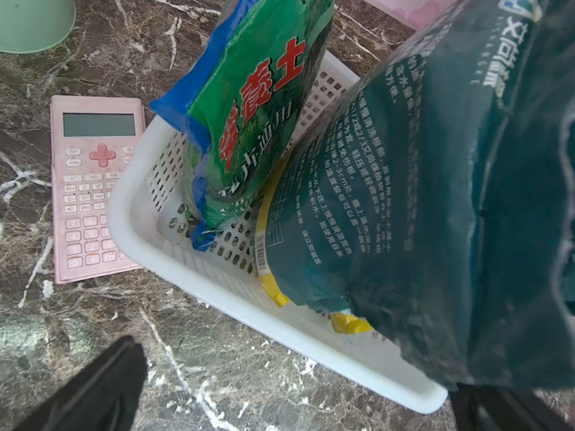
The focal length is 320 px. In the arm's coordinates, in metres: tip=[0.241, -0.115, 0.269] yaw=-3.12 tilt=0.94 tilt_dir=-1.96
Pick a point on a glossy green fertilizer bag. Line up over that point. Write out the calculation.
Glossy green fertilizer bag: pixel (236, 101)
Spot straight below the gripper: (167, 320)
Error right in the picture ~ -0.011 m (measured parallel to the ground, though from here the point appears right of the landing spot)
Error up in the picture ~ 0.103 m
Picture right, in the arm's axes = (cos(yaw), sin(yaw)) = (cos(-3.12), sin(-3.12)) = (-1.000, -0.022)
Picture up, in the arm's axes = (-sin(yaw), cos(yaw)) = (0.022, -1.000)
Move = error right * picture right + error up * picture up = -0.011 * (-1.000, -0.022) + 0.103 * (0.022, -1.000) = (0.013, -0.103) m
Goal = tip + move = (0.241, -0.115) + (0.013, -0.103) = (0.254, -0.218) m
Length of the move = sqrt(0.013**2 + (-0.103)**2) = 0.104 m
Lined up already (within 0.02 m)? 0.104 >= 0.02, so no
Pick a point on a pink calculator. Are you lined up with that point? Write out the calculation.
Pink calculator: pixel (98, 124)
Spot straight below the gripper: (167, 320)
Error right in the picture ~ -0.088 m
Error up in the picture ~ 0.166 m
Picture right, in the arm's axes = (cos(yaw), sin(yaw)) = (cos(-3.12), sin(-3.12)) = (-1.000, -0.022)
Picture up, in the arm's axes = (-sin(yaw), cos(yaw)) = (0.022, -1.000)
Move = error right * picture right + error up * picture up = -0.088 * (-1.000, -0.022) + 0.166 * (0.022, -1.000) = (0.092, -0.164) m
Goal = tip + move = (0.241, -0.115) + (0.092, -0.164) = (0.333, -0.279) m
Length of the move = sqrt(0.092**2 + (-0.164)**2) = 0.188 m
Lined up (within 0.02 m)? 0.188 >= 0.02, so no
